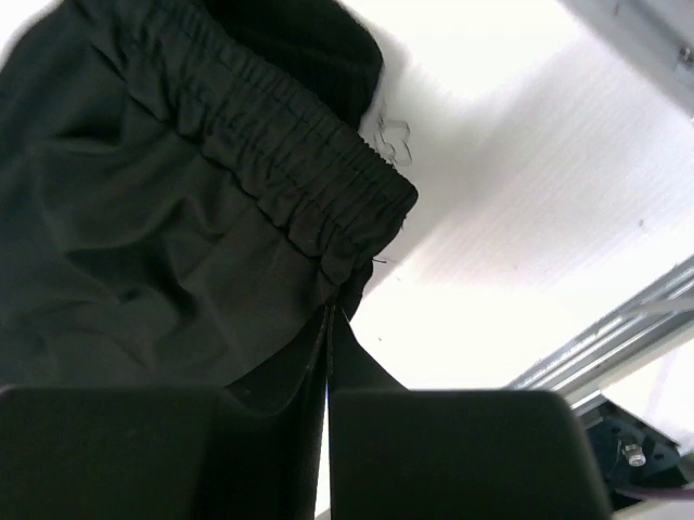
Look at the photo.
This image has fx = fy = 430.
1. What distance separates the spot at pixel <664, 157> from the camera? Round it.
18 cm
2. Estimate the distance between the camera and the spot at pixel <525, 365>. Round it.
25 cm
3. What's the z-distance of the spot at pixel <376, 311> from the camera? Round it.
24 cm
